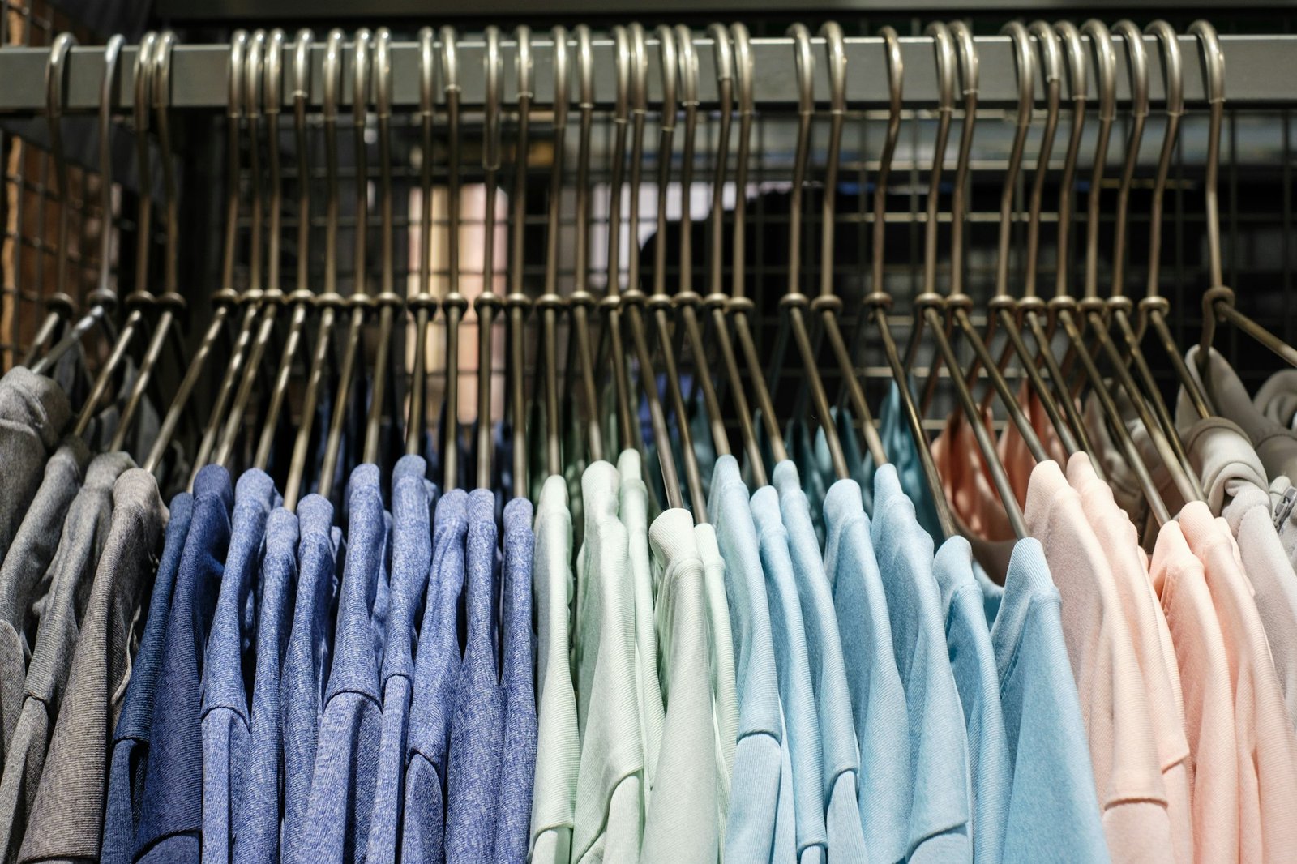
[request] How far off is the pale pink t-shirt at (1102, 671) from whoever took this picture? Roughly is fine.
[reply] 0.67 meters
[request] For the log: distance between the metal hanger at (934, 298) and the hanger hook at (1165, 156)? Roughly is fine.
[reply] 0.13 meters
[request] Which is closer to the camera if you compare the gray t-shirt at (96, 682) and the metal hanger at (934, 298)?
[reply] the gray t-shirt
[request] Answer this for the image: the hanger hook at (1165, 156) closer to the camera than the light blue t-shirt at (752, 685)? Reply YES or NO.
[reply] NO
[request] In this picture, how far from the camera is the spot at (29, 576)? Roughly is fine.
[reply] 0.74 meters
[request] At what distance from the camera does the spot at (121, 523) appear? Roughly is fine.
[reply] 0.74 meters
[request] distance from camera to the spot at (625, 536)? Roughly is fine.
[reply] 0.74 meters
